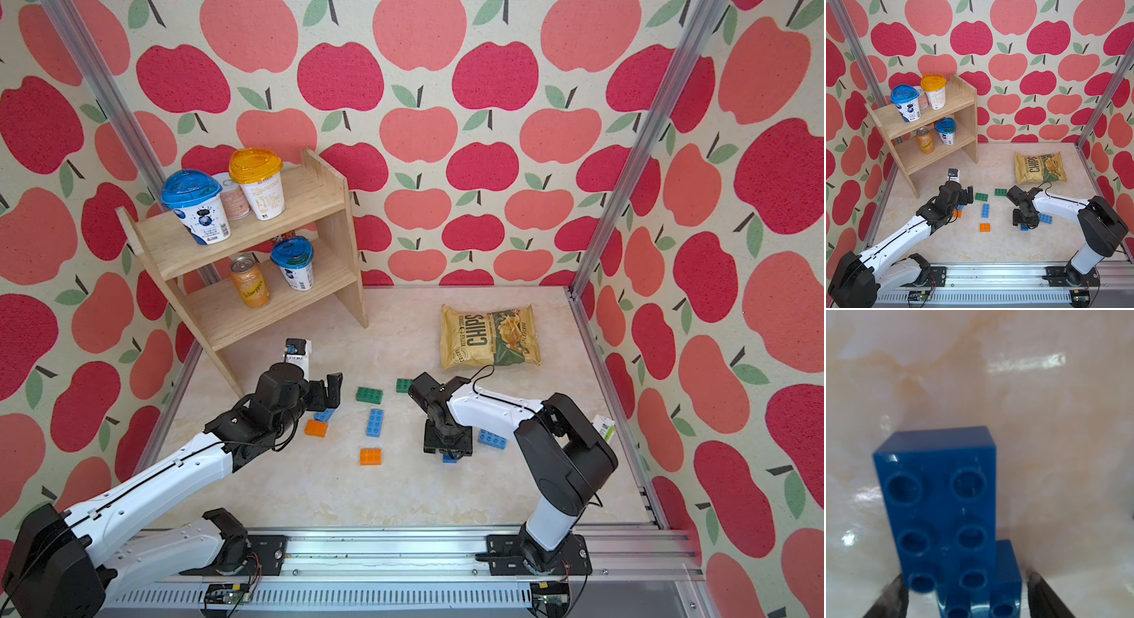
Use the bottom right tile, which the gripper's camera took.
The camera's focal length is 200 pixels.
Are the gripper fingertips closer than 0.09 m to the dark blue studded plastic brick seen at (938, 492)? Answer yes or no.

yes

